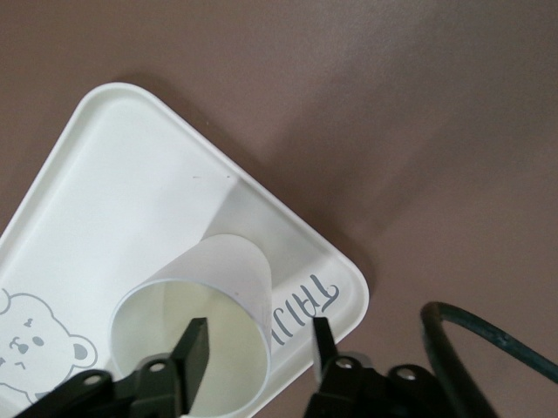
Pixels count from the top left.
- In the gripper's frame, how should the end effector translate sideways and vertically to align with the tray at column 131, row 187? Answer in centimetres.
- Left 8.7 centimetres / up 6.8 centimetres.
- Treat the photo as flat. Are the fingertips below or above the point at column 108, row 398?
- Above.
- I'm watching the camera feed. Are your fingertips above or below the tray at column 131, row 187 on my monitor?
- Below.
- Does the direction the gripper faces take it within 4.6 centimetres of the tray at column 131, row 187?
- Nope.
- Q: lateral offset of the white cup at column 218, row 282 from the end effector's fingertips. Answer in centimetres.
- Left 1.6 centimetres.
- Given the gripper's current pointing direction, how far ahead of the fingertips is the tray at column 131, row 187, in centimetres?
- Roughly 6.6 centimetres.
